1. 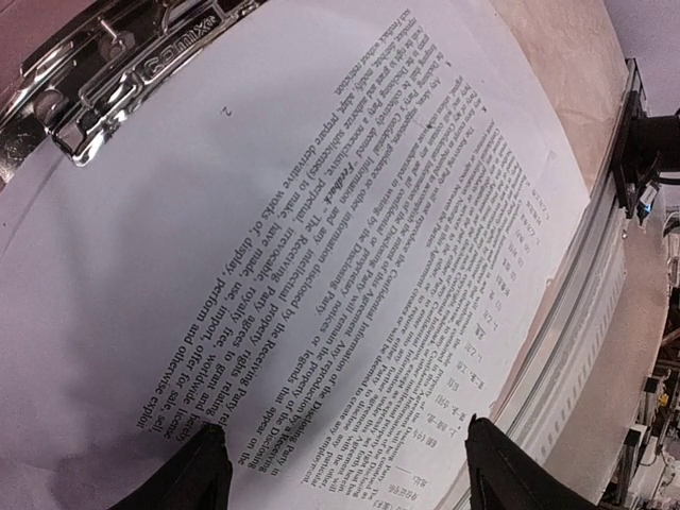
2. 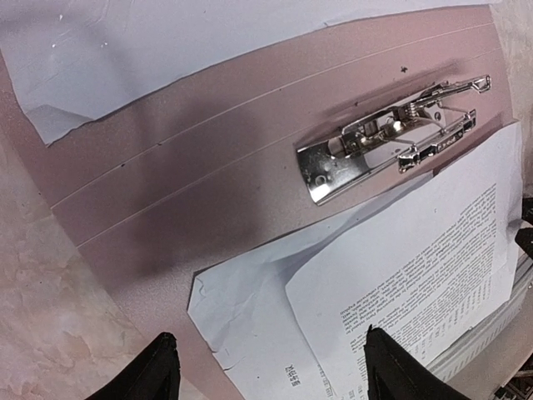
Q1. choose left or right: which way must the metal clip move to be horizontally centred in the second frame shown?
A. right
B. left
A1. B. left

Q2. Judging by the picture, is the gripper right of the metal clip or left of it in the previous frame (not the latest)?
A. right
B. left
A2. A. right

